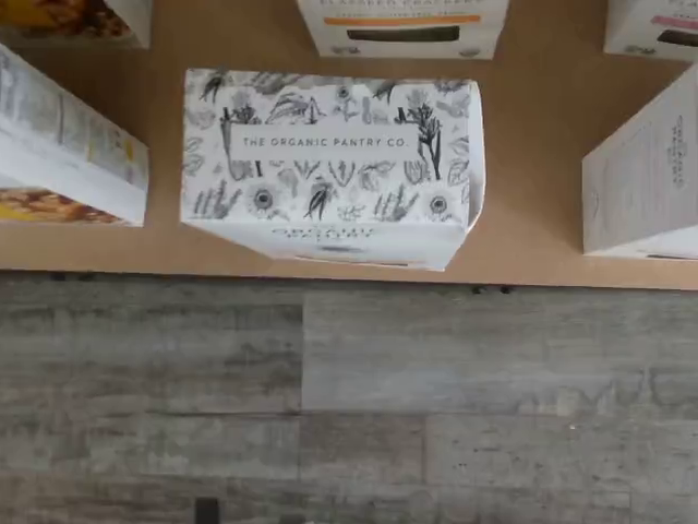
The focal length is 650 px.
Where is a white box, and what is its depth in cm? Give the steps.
Pixel: (309, 168)
Edge pixels: (184, 164), (484, 176)
Apparent size = √((484 - 184)² + (176 - 164)²) = 300 px
Actual size ≈ 12.2 cm
Depth = focal length × actual size / apparent size = 650 × 12.2 / 300 = 26.4 cm
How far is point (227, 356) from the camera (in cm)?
52.2
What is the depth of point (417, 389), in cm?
50.8
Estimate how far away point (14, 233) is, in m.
0.465
